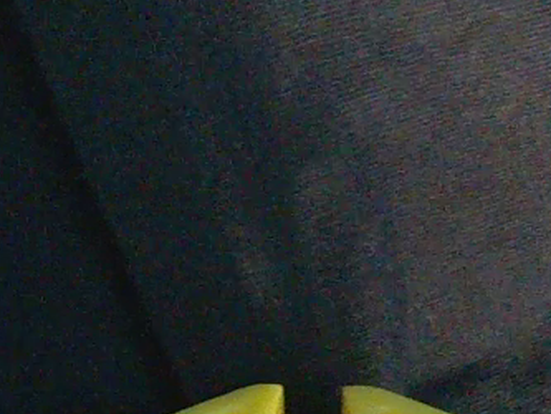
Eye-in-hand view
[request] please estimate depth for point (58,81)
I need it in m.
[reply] 0.083 meters
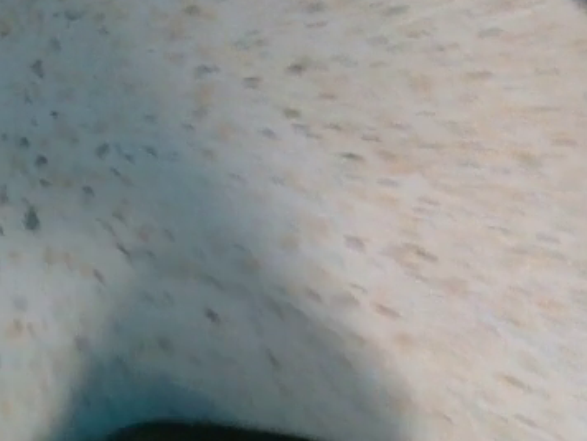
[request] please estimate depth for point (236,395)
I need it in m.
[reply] 0.150 meters
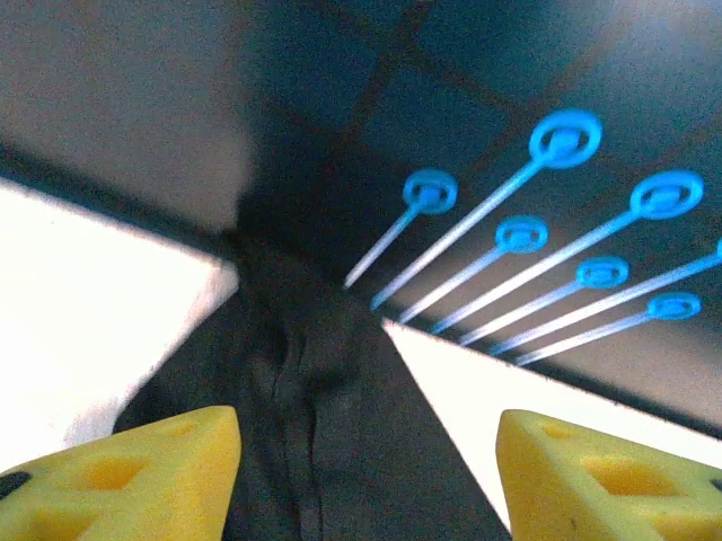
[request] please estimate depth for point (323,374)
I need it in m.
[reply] 0.186 meters
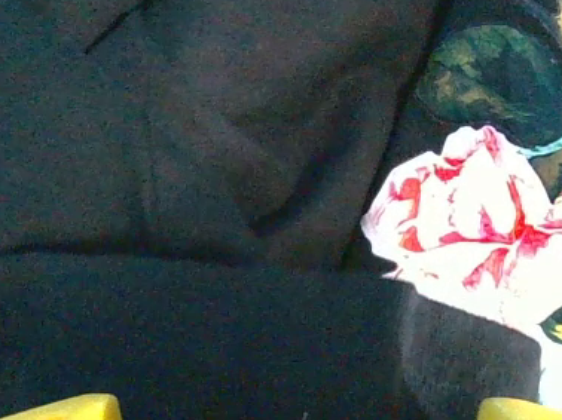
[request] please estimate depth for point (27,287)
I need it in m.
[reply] 0.123 meters
